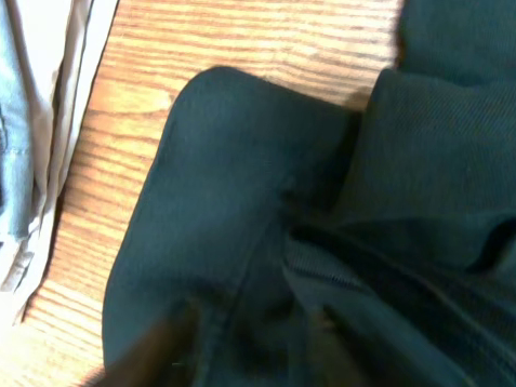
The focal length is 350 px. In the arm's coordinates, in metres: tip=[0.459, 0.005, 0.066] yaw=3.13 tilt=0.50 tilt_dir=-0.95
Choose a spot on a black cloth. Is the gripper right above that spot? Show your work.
Black cloth: pixel (313, 214)
Spot straight below the gripper: (298, 260)
Offset right in the image ≈ 0.007 m
Offset up in the image ≈ 0.021 m
Image right, in the arm's axes = (cos(yaw), sin(yaw)) = (cos(3.13), sin(3.13)) = (-1.000, 0.012)
Image up, in the arm's axes = (-sin(yaw), cos(yaw)) = (-0.012, -1.000)
Move = offset right × image right + offset up × image up = 0.007 × (-1.000, 0.012) + 0.021 × (-0.012, -1.000) = (-0.007, -0.021) m
Goal = tip + move = (0.459, 0.005) + (-0.007, -0.021) = (0.452, -0.016) m
Distance to move = √((-0.007)² + (-0.021)²) = 0.022 m
Lined up (within 0.02 m)? 0.022 ≥ 0.02, so no
